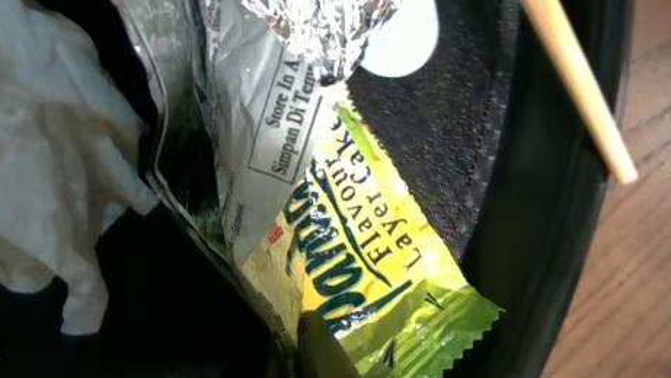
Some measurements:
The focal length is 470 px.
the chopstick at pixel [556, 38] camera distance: 10.1 centimeters
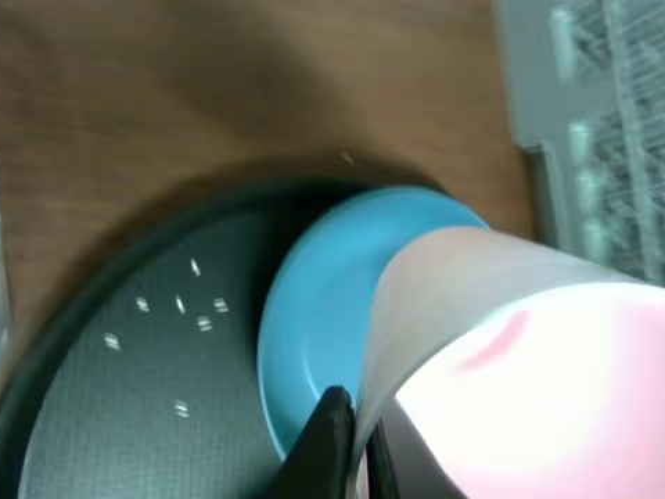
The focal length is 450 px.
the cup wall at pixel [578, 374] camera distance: 11.0 centimeters
